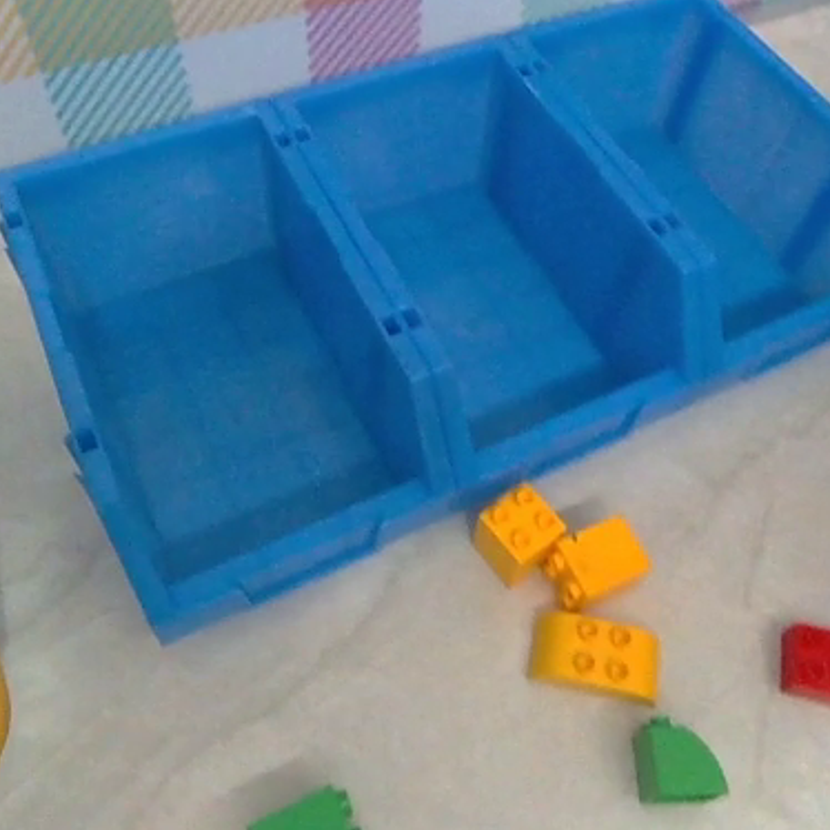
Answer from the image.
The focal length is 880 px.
hand left of the blue tray seen at column 342, row 307?
[A] No [B] Yes
Answer: A
If the robot moves its gripper to the left, does the gripper head toward the green lego seen at column 677, row 768?
[A] Yes [B] No
Answer: B
Which sideways direction, as seen in the image, moves the gripper away from the yellow lego seen at column 580, row 651?
[A] left [B] right
Answer: A
